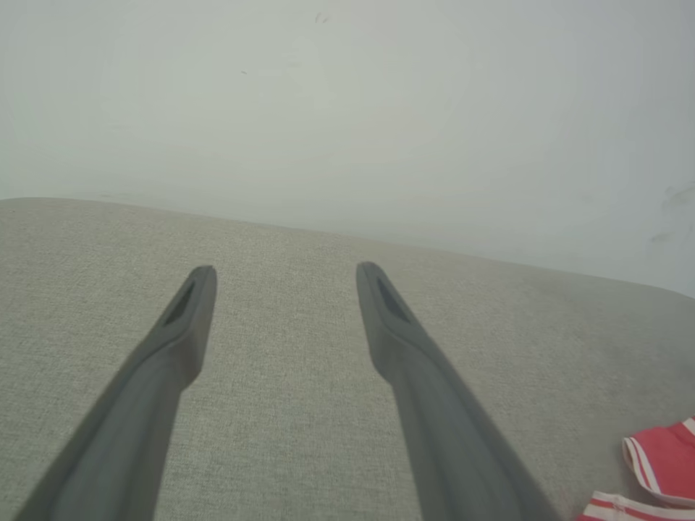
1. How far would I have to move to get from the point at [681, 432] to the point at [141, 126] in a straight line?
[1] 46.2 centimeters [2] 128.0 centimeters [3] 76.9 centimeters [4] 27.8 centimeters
[3]
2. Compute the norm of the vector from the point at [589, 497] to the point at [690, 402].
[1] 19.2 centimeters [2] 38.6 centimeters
[1]
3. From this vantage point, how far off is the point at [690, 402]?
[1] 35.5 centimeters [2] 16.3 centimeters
[1]
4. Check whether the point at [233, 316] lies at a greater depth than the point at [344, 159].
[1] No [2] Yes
[1]
